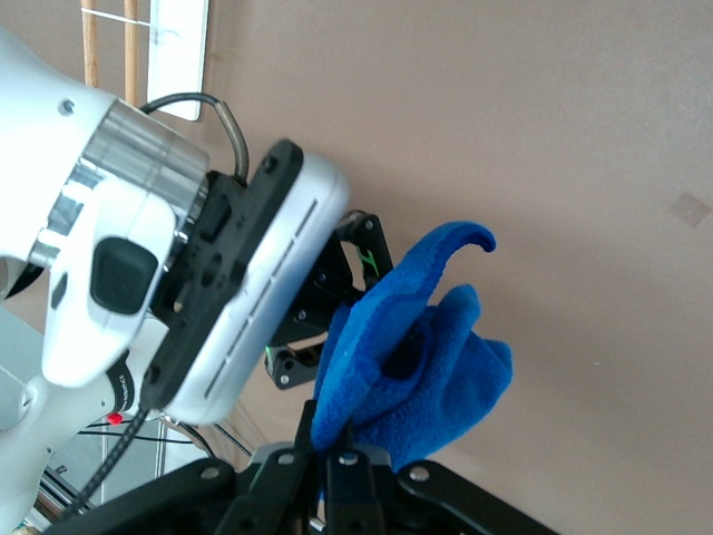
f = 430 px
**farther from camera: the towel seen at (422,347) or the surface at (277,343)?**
The surface at (277,343)

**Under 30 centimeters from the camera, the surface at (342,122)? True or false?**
False

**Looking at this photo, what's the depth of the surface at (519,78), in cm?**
46.3 centimeters

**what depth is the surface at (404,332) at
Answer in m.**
0.154 meters

